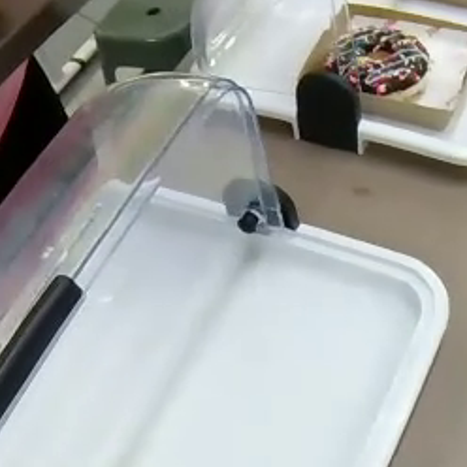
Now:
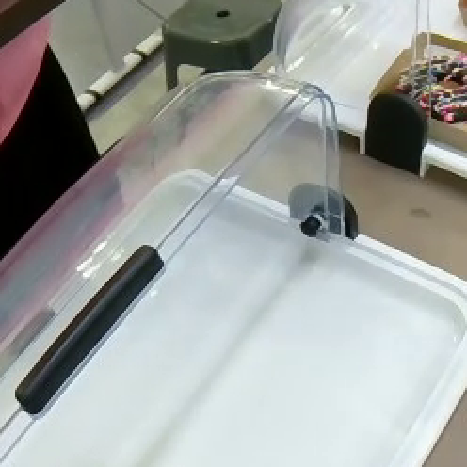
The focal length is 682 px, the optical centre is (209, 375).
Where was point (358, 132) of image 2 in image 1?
[289, 117]
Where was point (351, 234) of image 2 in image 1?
[291, 225]
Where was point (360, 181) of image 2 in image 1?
[297, 167]
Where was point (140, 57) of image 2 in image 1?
[78, 65]
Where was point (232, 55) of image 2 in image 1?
[170, 51]
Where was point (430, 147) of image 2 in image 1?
[364, 123]
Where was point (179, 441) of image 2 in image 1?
[140, 462]
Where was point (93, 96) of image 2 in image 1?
hidden
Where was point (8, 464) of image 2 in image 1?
out of view
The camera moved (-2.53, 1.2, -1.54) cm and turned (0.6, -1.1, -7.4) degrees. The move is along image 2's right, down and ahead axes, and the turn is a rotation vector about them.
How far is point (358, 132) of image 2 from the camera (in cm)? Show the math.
Same point in image 1: (289, 117)
Lens distortion: too large to triangulate
Estimated depth ≈ 57.2 cm
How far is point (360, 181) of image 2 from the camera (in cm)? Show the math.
Same point in image 1: (297, 167)
Lens distortion: too large to triangulate
Estimated depth ≈ 56.9 cm
